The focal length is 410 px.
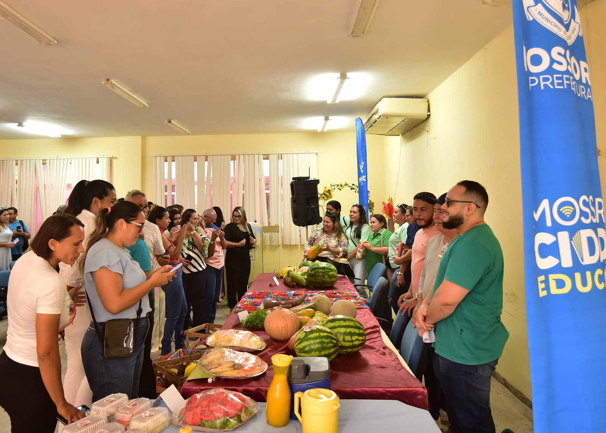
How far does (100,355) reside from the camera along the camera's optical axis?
2.32 metres

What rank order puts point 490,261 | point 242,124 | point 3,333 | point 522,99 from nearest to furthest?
point 522,99 → point 490,261 → point 3,333 → point 242,124

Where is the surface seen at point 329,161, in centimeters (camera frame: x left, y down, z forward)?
(-60, -125, 905)

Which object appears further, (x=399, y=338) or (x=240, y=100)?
(x=240, y=100)

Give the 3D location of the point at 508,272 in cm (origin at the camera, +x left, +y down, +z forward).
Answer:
(-198, 54, 396)

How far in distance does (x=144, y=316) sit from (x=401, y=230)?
3.49 meters

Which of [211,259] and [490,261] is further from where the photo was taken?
[211,259]

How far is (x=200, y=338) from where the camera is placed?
9.65 ft

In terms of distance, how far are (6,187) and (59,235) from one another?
903 centimetres

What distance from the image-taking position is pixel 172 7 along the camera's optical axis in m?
3.27

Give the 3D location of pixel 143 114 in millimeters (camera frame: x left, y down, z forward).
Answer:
(2776, -1787, 7018)

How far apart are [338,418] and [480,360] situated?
960mm

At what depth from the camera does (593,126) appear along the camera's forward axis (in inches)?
59.7

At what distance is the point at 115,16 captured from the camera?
11.1 feet

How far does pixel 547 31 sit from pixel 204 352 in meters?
2.45

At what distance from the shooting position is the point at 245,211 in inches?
355

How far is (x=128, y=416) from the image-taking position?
1.53 m

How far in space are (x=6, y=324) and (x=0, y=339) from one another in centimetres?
140

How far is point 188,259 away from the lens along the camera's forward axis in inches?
199

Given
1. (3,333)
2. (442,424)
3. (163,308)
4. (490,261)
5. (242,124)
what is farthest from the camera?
(242,124)

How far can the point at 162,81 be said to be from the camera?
5.24 metres

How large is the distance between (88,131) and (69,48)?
15.7 feet

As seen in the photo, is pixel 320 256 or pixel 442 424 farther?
pixel 320 256
